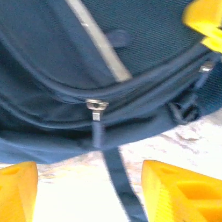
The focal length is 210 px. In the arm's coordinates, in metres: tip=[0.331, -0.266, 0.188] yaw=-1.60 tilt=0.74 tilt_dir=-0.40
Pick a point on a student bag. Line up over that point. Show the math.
Student bag: pixel (19, 44)
Going straight down, the gripper lands at: (51, 157)
Error right in the image ≈ -0.034 m
Error up in the image ≈ 0.074 m
Image right, in the arm's axes = (cos(yaw), sin(yaw)) = (cos(-1.60), sin(-1.60)) = (-0.029, -1.000)
Image up, in the arm's axes = (-sin(yaw), cos(yaw)) = (1.000, -0.029)
Move = error right × image right + error up × image up = -0.034 × (-0.029, -1.000) + 0.074 × (1.000, -0.029) = (0.075, 0.032) m
Goal = tip + move = (0.331, -0.266) + (0.075, 0.032) = (0.406, -0.234) m
Distance to move = √(0.075² + 0.032²) = 0.082 m
Lined up to begin with (within 0.02 m)? 0.082 ≥ 0.02, so no
